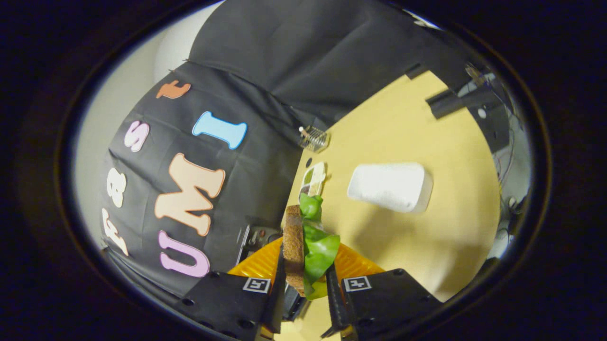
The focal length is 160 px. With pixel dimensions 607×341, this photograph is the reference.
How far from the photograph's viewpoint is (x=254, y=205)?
28.15 inches

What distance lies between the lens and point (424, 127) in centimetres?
22.6

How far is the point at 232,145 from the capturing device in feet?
2.372

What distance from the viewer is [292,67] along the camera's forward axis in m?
0.644

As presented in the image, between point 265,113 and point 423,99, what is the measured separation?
847 mm

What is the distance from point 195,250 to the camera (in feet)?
1.731

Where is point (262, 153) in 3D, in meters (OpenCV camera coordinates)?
(-0.236, -0.140, 0.784)

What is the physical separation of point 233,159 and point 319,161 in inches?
16.81

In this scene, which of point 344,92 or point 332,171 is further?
point 344,92

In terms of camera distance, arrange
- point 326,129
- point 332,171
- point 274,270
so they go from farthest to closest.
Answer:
point 326,129 > point 332,171 > point 274,270

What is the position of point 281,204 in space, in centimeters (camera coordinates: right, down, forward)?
(-12.8, 16.5, 77.6)

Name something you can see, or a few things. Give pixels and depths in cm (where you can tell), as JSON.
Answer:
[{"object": "yellow table", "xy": [427, 142], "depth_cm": 21.4}, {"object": "white rounded block", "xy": [391, 186]}, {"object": "small wire rack", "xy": [313, 138]}, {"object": "orange plate", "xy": [258, 265], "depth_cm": 8.5}, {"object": "toy sandwich", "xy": [308, 246], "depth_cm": 10.1}]

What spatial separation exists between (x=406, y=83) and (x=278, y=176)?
28.82 inches

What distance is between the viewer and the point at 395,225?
8.52 inches

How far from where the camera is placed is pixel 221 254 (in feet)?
1.920

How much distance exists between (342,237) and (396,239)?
150 mm

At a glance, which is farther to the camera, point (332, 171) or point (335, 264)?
point (332, 171)

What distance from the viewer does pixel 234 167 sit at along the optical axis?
0.710m
